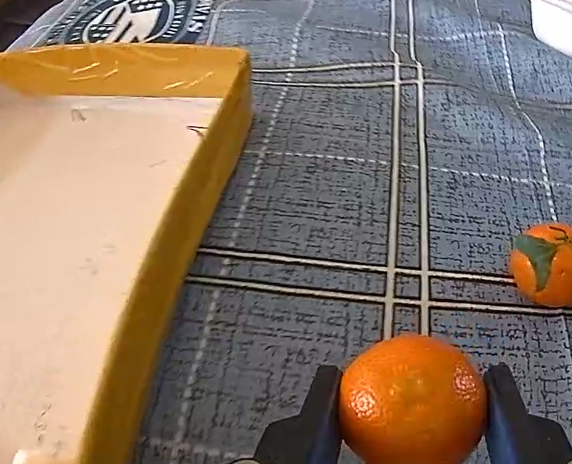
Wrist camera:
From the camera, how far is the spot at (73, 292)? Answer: About 19.7 centimeters from the camera.
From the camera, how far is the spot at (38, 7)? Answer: About 110.1 centimeters from the camera.
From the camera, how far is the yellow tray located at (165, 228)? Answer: About 16.8 centimeters from the camera.
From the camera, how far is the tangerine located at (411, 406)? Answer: About 9.4 centimeters from the camera.
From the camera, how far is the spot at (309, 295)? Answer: About 19.5 centimeters from the camera.
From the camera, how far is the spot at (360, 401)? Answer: About 9.9 centimeters from the camera.
